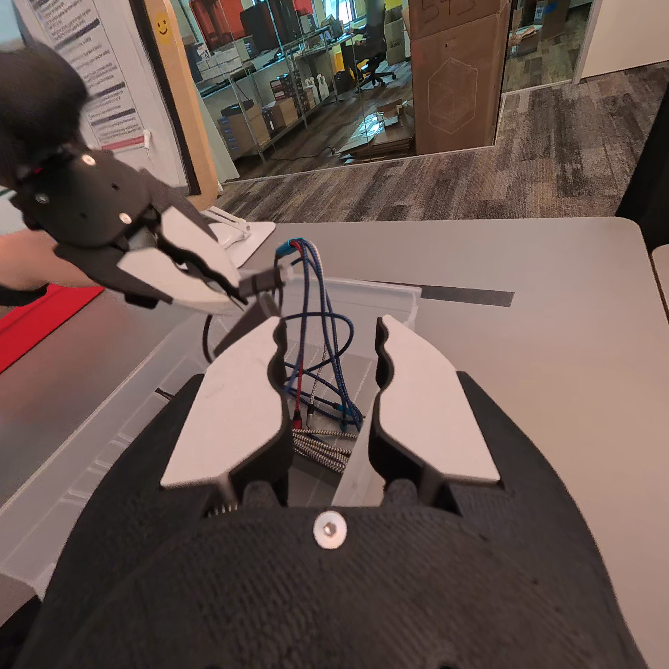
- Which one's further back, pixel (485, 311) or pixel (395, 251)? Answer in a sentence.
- I think pixel (395, 251).
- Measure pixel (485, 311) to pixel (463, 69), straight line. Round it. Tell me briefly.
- About 247 centimetres.
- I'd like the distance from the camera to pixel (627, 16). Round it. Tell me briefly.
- Depth: 222 centimetres.
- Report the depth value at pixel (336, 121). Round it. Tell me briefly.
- Close to 398 centimetres.
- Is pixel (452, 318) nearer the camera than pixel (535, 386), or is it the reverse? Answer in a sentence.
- I'd say pixel (535, 386).
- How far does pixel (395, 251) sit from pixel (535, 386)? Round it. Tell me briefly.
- Looks like 26 centimetres.
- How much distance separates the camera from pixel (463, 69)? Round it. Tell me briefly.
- Roughly 189 centimetres.
